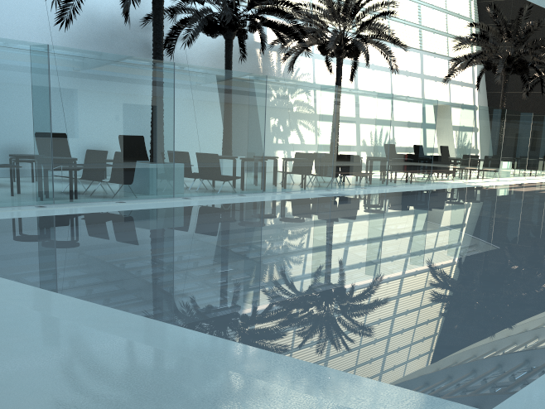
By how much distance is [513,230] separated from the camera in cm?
1221

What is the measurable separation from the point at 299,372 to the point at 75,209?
9.04m

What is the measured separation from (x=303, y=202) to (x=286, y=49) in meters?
11.3

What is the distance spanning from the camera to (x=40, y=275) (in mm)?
6972

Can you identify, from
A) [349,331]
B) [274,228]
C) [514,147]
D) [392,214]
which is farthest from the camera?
[514,147]

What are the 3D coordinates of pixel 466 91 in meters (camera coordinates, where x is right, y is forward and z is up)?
(10.68, 40.78, 6.11)

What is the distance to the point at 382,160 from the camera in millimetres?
21320

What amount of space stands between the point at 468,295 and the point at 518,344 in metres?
1.66

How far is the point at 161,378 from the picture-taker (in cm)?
400

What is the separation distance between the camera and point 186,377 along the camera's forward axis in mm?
4042

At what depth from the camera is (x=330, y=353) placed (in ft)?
15.6

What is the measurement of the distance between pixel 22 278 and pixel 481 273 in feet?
15.8

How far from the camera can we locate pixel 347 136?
64.9ft

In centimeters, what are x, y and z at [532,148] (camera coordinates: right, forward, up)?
(1086, 3061, 230)

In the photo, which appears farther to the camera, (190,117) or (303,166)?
(303,166)

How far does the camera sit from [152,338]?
4.90 meters

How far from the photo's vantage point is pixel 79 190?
523 inches

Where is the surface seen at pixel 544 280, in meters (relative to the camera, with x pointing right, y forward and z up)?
(2.95, 7.74, -0.82)

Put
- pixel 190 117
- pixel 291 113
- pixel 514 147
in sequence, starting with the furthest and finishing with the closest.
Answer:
pixel 514 147, pixel 291 113, pixel 190 117

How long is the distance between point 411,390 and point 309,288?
2813 millimetres

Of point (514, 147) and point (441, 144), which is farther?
point (514, 147)

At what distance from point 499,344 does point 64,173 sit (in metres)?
9.61
